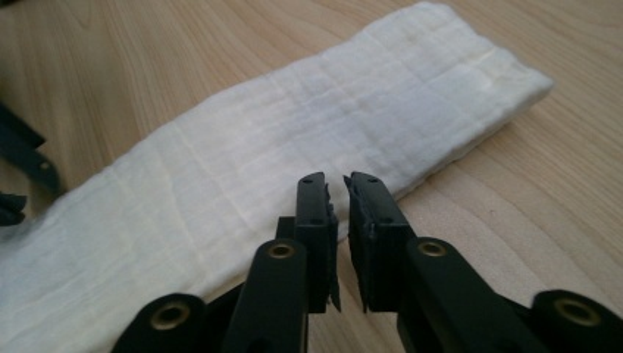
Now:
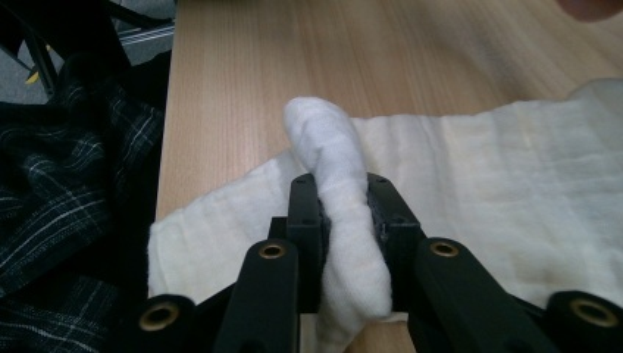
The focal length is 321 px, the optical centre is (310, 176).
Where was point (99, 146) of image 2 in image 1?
out of view
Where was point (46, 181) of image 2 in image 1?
out of view
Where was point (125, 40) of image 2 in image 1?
out of view
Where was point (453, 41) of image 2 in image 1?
[174, 56]
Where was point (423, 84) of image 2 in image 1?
[147, 103]
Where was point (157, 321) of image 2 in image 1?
on the gripper
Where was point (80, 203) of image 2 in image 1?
out of view
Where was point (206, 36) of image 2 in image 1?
out of view
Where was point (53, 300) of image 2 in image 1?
out of view
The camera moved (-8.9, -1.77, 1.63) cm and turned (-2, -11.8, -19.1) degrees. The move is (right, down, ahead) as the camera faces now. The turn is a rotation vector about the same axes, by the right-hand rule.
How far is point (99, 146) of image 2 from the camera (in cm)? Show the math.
Same point in image 1: out of view, so can't triangulate
Depth ≈ 23.4 cm
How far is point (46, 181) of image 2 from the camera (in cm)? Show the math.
Same point in image 1: out of view, so can't triangulate
Depth ≈ 20.6 cm
